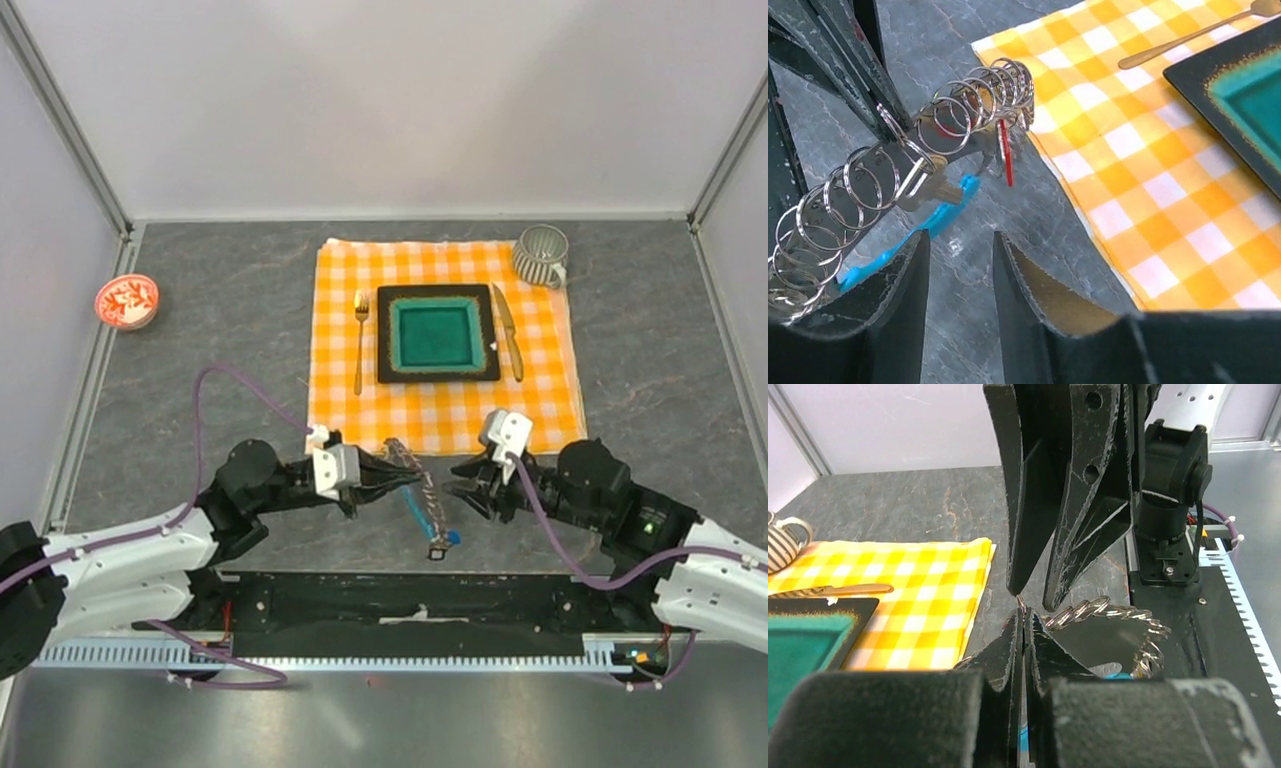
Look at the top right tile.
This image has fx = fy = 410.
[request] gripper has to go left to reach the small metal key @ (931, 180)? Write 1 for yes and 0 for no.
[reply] 1
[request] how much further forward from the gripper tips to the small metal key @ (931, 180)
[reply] 1.9 centimeters
